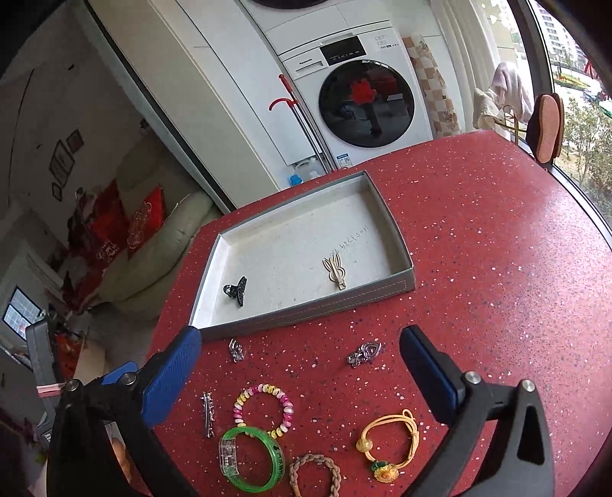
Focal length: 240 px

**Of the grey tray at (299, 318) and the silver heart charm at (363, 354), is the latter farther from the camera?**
no

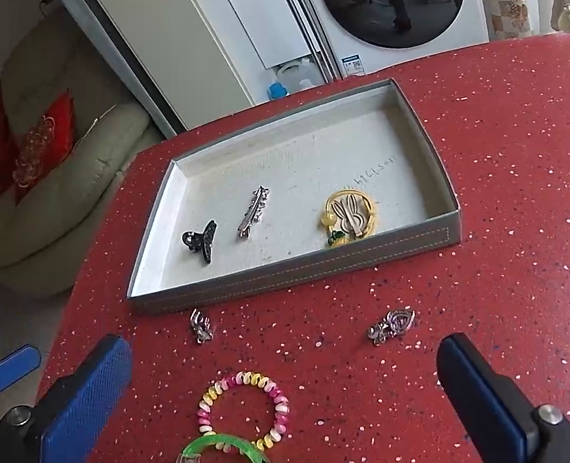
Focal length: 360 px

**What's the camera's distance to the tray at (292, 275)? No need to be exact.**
11 inches

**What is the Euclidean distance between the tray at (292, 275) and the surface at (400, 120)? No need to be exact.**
8 inches

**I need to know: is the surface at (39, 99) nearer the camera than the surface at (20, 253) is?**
no

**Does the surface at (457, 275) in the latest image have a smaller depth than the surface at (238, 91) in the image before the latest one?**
yes

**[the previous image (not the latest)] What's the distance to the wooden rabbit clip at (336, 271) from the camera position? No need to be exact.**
11 inches

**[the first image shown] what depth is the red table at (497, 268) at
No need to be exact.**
7 inches

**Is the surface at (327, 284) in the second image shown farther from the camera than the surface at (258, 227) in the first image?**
no

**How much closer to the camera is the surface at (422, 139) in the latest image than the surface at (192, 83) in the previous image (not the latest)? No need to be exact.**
15 inches

